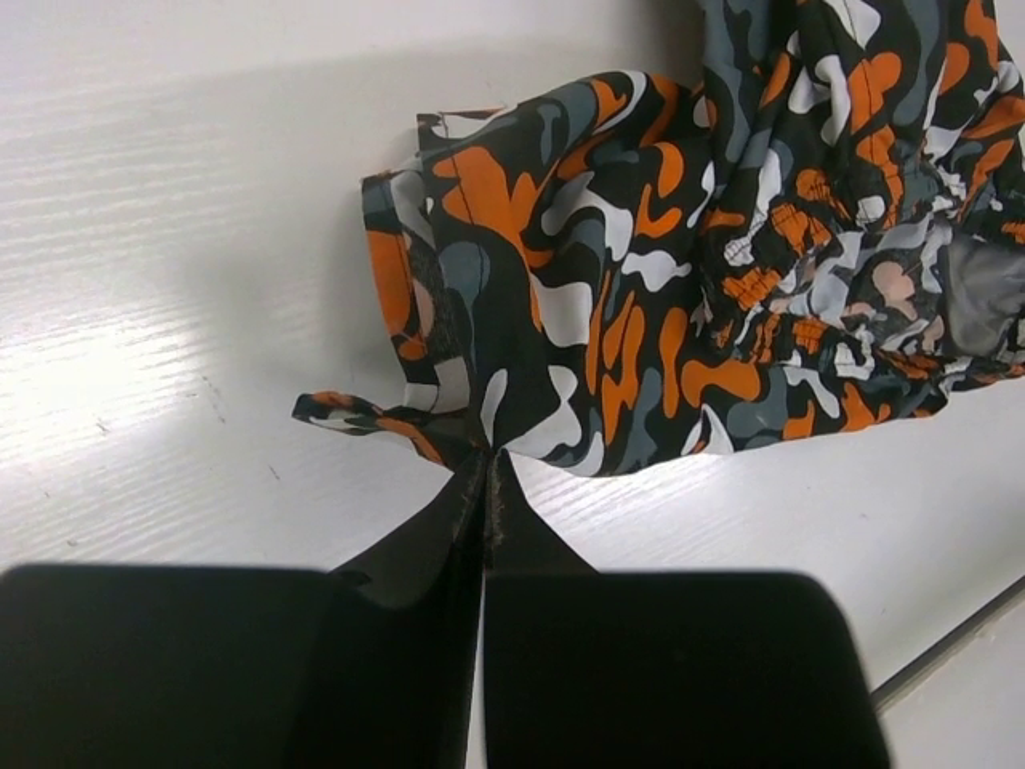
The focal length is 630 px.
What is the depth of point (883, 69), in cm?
23.8
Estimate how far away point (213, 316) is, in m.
0.238
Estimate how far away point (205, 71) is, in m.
0.229
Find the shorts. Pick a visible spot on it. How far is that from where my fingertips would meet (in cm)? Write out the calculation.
Where the fingertips would meet: pixel (486, 461), depth ≈ 14.9 cm
Shorts: pixel (673, 273), depth ≈ 27.8 cm
Ahead = object depth − fingertip depth = 27.8 − 14.9 = 12.9 cm
Right of the fingertips ≈ 7.7 cm
Down from the fingertips ≈ -6.8 cm
Distance = √(ahead² + right² + down²) = √(12.9² + 7.7² + (-6.8)²) = 16.5 cm
